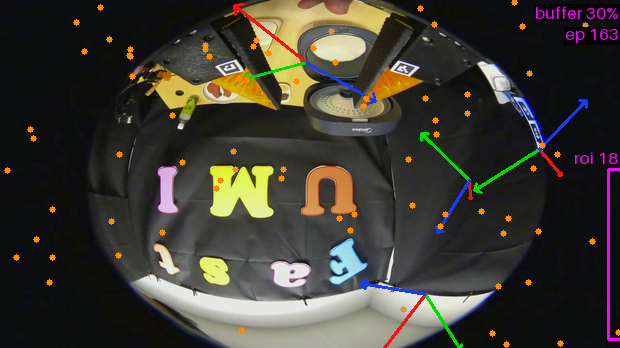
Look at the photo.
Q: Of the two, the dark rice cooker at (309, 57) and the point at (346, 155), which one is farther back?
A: The point at (346, 155)
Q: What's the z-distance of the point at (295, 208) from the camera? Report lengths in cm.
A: ~75.6 centimetres
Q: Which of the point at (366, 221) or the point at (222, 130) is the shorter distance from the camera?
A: The point at (222, 130)
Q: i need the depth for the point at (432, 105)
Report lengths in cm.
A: ~58.7 centimetres
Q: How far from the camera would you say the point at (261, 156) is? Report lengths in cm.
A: ~74.4 centimetres
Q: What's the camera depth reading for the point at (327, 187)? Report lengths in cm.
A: ~80.5 centimetres
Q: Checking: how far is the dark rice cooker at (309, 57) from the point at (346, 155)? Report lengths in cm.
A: ~61.5 centimetres
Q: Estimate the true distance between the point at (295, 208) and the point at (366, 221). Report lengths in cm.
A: ~42.9 centimetres
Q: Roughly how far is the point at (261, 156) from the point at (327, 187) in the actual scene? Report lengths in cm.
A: ~38.4 centimetres
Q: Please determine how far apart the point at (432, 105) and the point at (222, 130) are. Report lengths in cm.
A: ~116.4 centimetres
